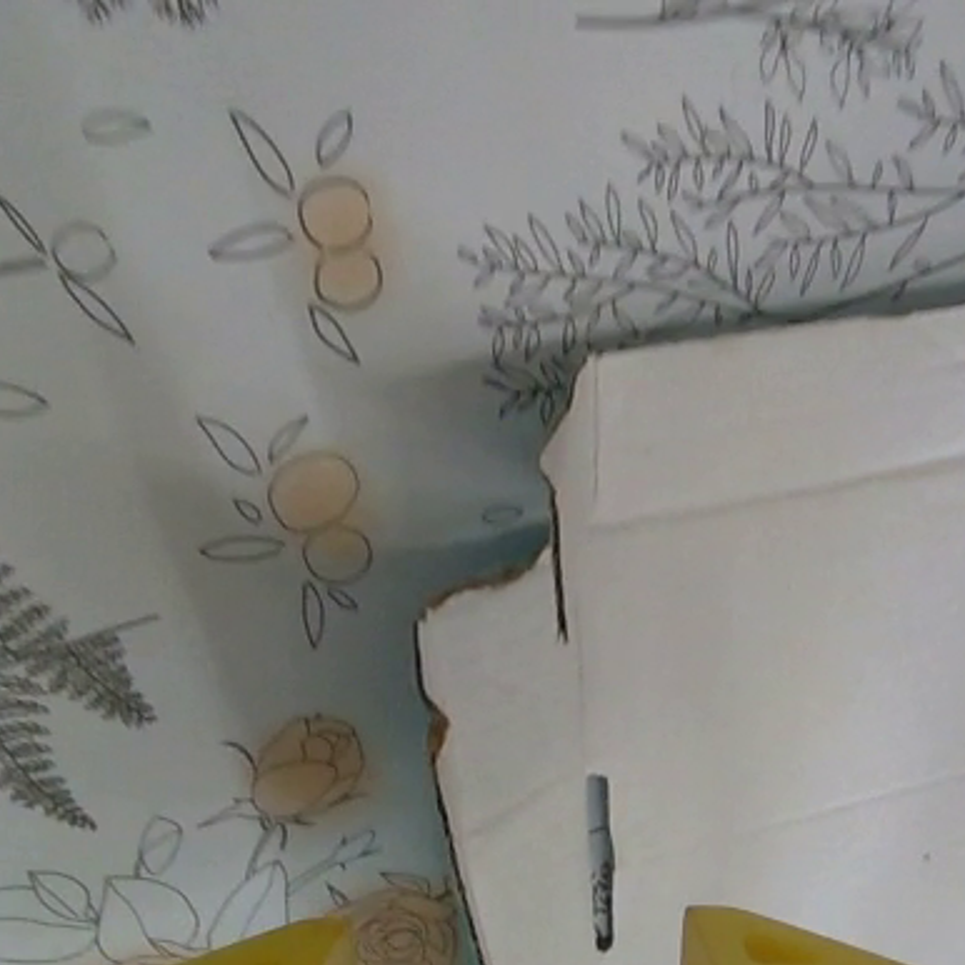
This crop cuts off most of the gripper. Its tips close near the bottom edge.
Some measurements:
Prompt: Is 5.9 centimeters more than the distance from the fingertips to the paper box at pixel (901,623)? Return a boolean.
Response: False

